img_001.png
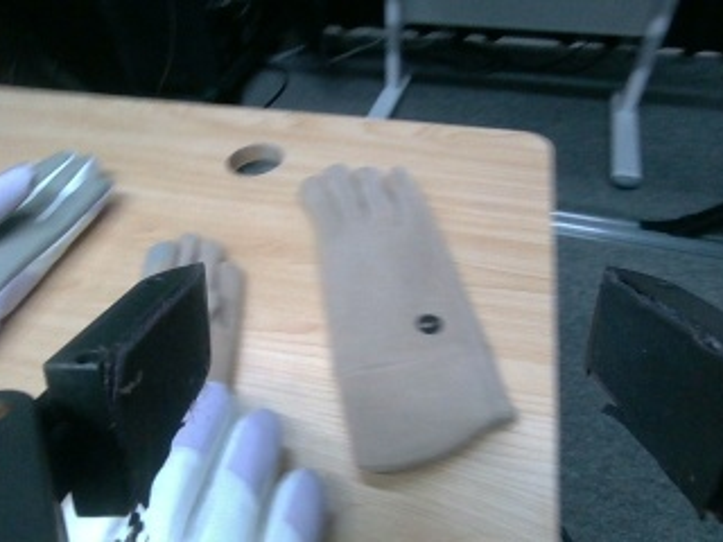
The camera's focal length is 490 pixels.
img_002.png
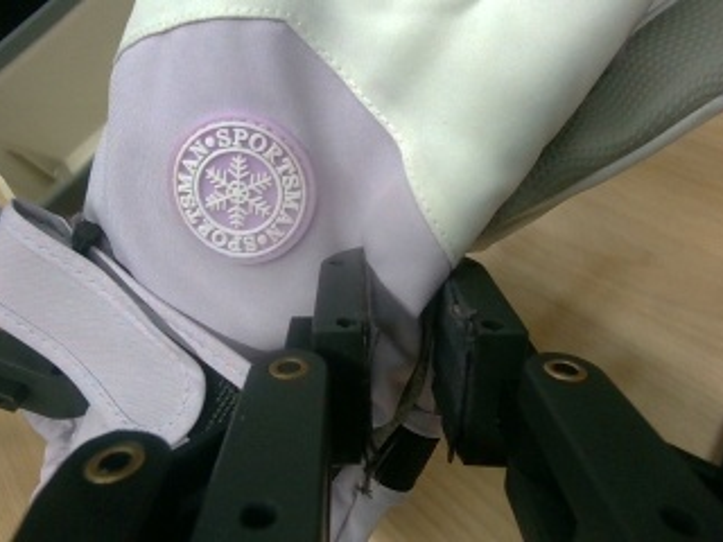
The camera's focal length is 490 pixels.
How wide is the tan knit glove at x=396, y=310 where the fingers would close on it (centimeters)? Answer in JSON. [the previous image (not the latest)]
{"answer_cm": 8.6}

